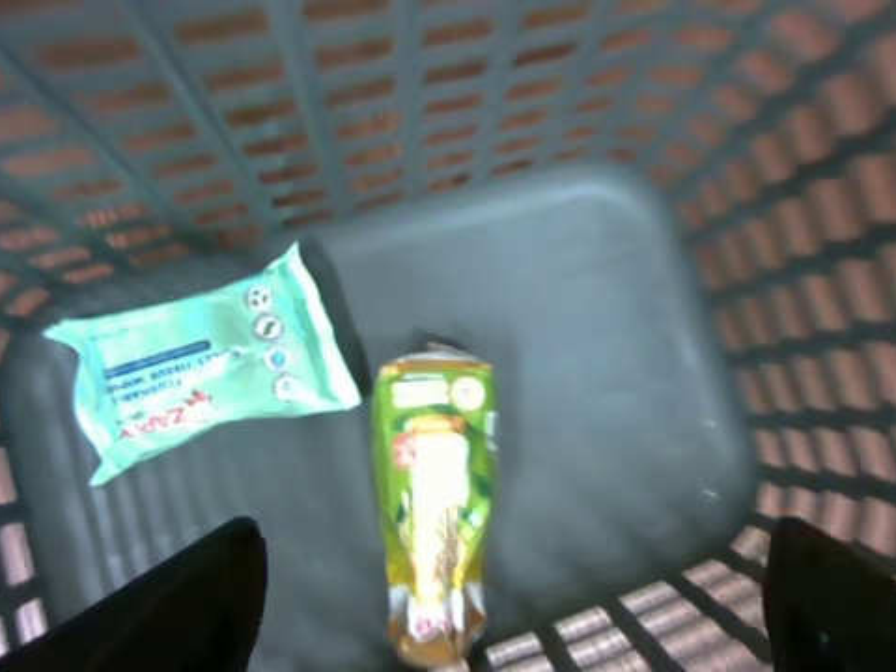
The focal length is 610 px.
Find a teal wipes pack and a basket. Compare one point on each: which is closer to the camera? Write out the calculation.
Teal wipes pack: pixel (196, 363), depth ≈ 28.5 cm
Basket: pixel (848, 140), depth ≈ 23.0 cm
Compare the depths: 23.0 < 28.5
Closer to the camera: basket
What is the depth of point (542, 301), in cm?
34.6
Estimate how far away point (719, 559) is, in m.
0.322
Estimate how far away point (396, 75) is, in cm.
21.9
